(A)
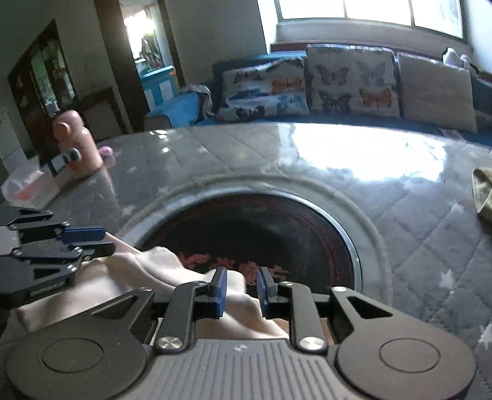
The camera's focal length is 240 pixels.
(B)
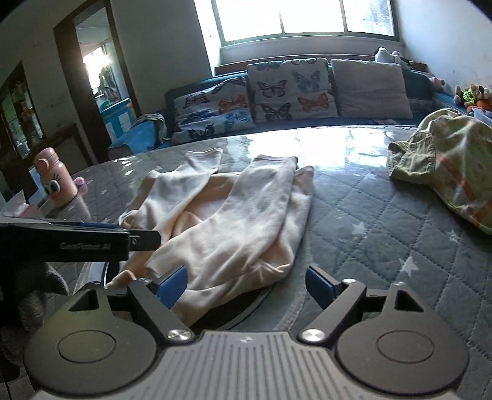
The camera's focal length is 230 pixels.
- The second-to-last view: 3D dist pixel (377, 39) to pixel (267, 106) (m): 1.46
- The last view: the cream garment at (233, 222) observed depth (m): 0.28
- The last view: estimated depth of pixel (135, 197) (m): 0.36
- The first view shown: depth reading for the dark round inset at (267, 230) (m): 0.25
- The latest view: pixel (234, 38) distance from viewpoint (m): 1.99
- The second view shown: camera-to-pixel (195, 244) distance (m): 0.24
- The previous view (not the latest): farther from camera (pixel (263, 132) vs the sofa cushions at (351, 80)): sofa cushions at (351, 80)
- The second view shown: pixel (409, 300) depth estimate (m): 0.07
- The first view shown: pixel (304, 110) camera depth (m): 1.42
